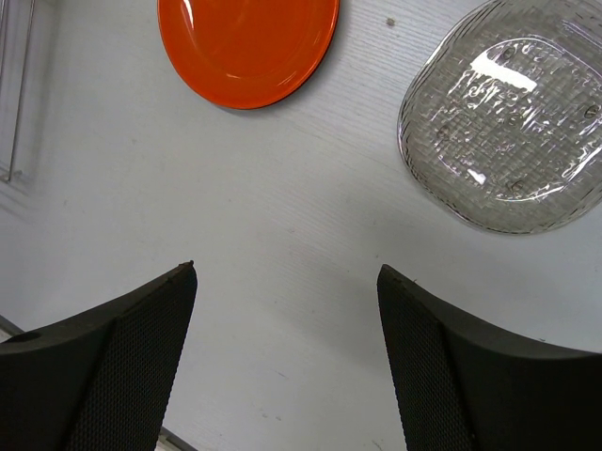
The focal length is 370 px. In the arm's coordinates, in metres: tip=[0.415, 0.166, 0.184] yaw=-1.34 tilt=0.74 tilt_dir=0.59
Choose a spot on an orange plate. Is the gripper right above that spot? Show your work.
Orange plate: pixel (243, 52)
Going straight down, the gripper lands at: (356, 212)
Error right in the picture: about -0.097 m
Error up in the picture: about 0.130 m
Picture right, in the arm's axes = (cos(yaw), sin(yaw)) = (cos(-1.34), sin(-1.34)) = (0.229, -0.973)
Picture up, in the arm's axes = (-sin(yaw), cos(yaw)) = (0.973, 0.229)
Move = error right * picture right + error up * picture up = -0.097 * (0.229, -0.973) + 0.130 * (0.973, 0.229) = (0.104, 0.124) m
Target = tip + move = (0.415, 0.166) + (0.104, 0.124) = (0.519, 0.290) m
Distance to move = sqrt(0.104^2 + 0.124^2) = 0.162 m
Lined up (within 0.02 m)? 0.162 >= 0.02, so no
